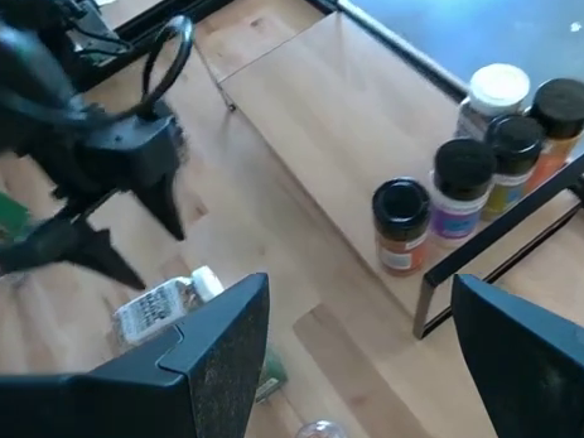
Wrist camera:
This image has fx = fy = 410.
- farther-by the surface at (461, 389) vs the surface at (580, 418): 0.304m
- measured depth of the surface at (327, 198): 0.436m
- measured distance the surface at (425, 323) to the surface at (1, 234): 0.533m
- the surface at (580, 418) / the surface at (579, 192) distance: 0.391m
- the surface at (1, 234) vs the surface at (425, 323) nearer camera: the surface at (425, 323)
